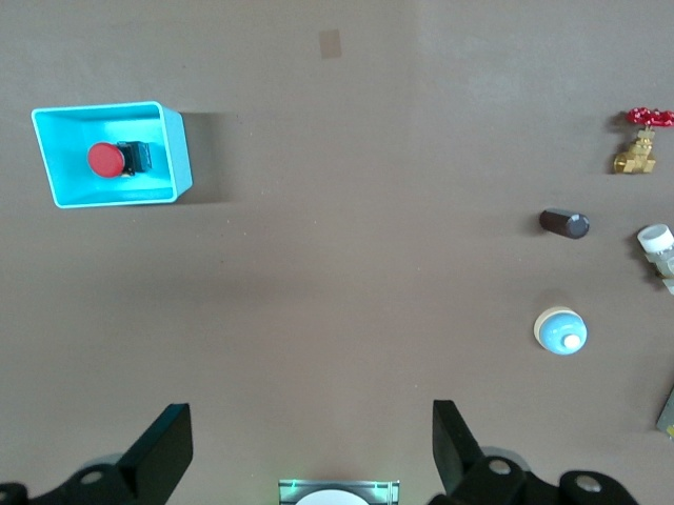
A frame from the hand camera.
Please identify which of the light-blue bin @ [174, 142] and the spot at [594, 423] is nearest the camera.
light-blue bin @ [174, 142]
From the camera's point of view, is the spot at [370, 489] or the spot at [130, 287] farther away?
spot at [370, 489]
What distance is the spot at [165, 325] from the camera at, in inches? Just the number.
23.1
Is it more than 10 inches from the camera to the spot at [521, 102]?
Yes.
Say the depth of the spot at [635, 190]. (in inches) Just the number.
20.2
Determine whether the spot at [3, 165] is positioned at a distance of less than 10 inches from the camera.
No.
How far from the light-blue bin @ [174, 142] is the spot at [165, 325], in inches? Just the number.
10.5
